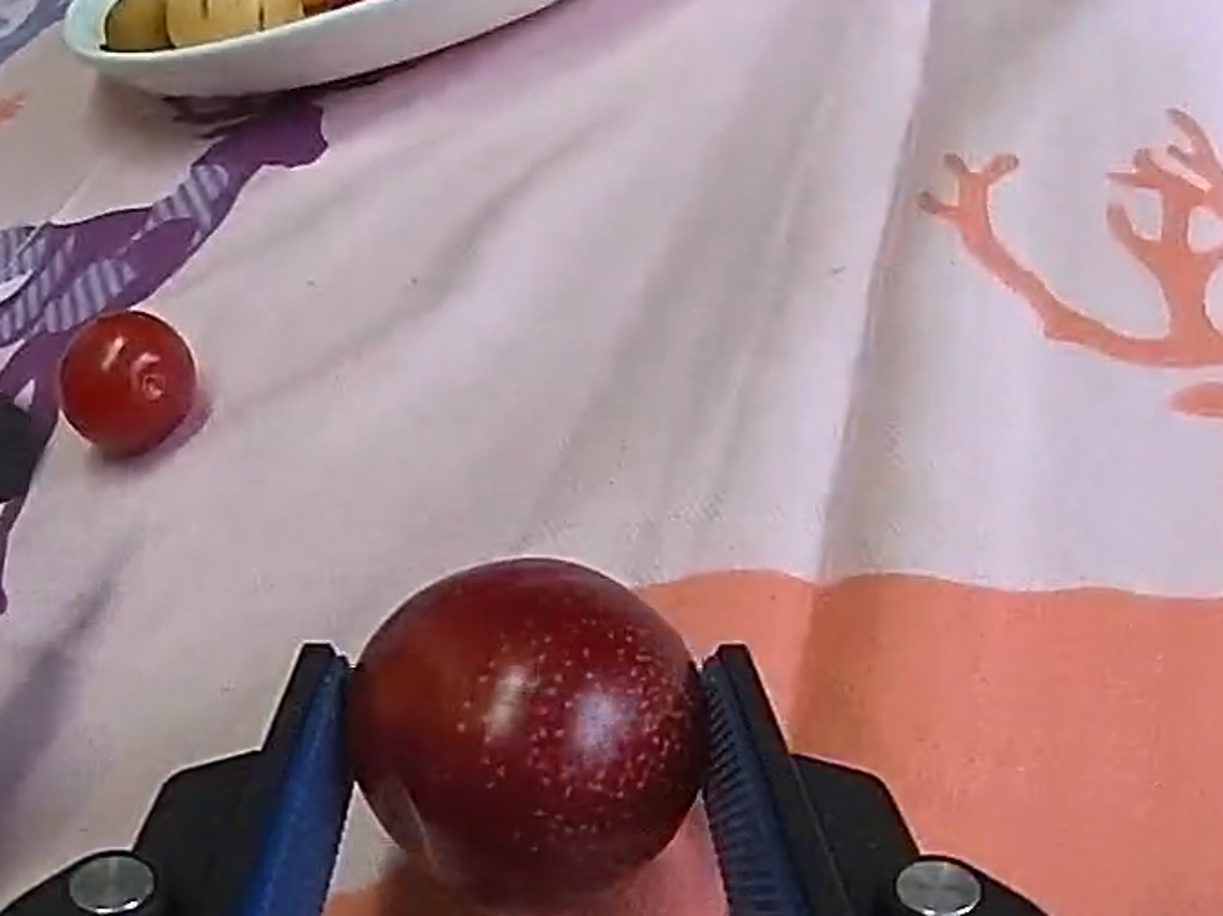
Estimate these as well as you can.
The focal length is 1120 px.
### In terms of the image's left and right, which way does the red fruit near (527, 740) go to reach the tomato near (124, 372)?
Left.

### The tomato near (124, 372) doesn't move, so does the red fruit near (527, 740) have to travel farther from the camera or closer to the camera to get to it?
Farther.

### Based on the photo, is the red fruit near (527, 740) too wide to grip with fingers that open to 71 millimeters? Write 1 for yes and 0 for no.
0

